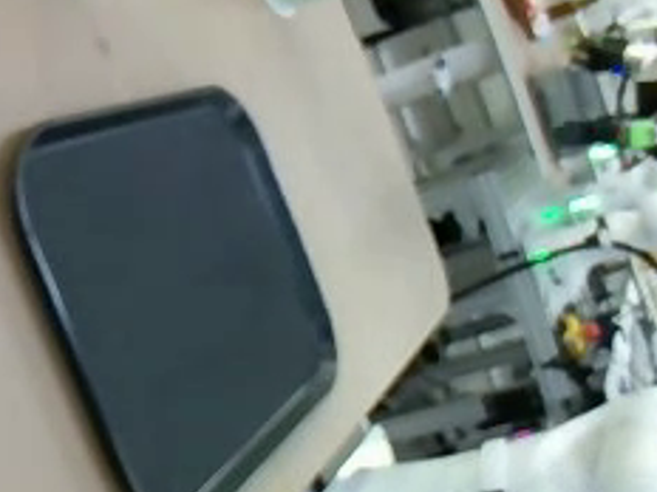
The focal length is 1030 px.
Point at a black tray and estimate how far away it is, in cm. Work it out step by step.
Pixel: (157, 230)
Edges: (110, 110), (250, 471)
Apparent size = sqrt((250 - 110)^2 + (471 - 110)^2) = 387 px
Physical size ≈ 26.1 cm
Distance = focal length * physical size / apparent size = 1030 * 26.1 / 387 = 69.5 cm
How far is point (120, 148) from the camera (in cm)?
67.8
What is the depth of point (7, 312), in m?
0.54
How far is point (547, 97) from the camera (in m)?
2.27
